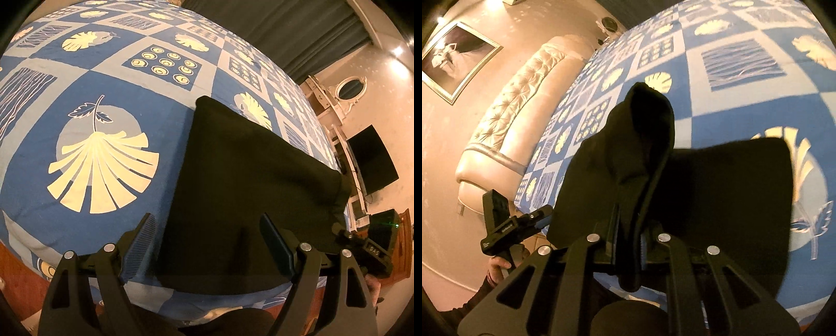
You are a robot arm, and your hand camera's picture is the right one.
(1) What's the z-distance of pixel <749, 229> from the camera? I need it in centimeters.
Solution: 9.2 cm
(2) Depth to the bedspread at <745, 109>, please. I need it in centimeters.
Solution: 16.4 cm
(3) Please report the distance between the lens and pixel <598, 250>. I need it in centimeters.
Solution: 6.9 cm
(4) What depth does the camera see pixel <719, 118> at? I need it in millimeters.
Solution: 189 mm
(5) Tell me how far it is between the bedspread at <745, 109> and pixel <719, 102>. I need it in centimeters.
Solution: 4.5 cm
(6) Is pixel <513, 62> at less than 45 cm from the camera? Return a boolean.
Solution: False
